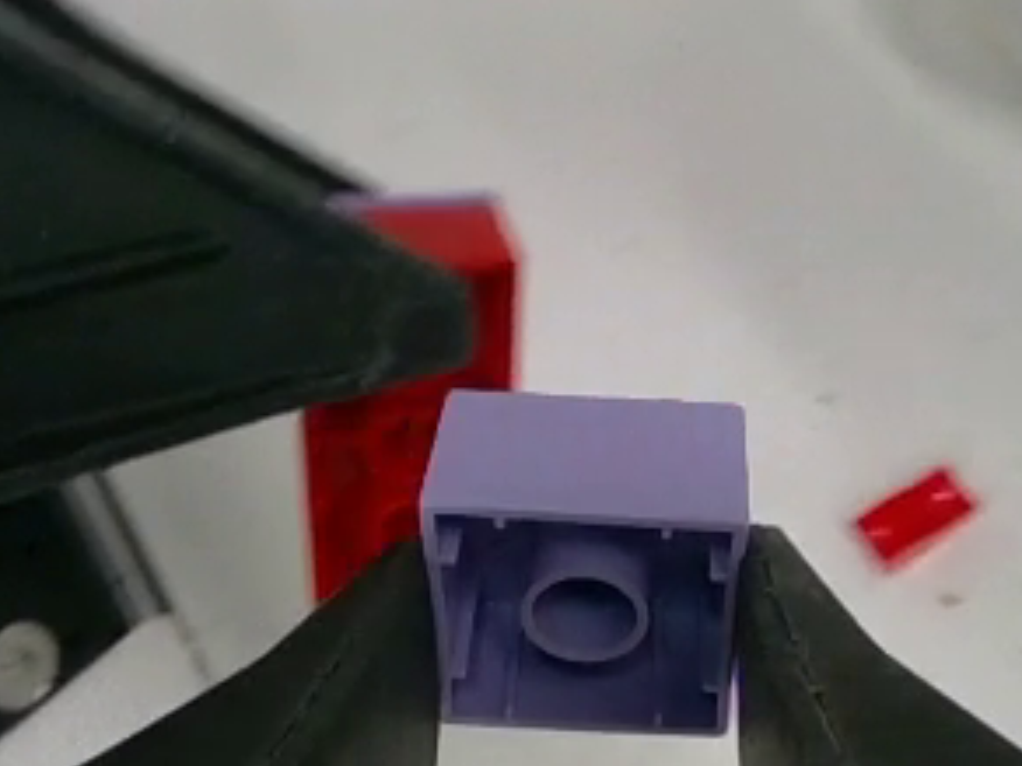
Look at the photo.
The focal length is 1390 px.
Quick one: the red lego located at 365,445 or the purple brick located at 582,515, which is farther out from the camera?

red lego

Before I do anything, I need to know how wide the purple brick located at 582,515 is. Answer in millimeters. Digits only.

30

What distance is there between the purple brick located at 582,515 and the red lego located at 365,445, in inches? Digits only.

3

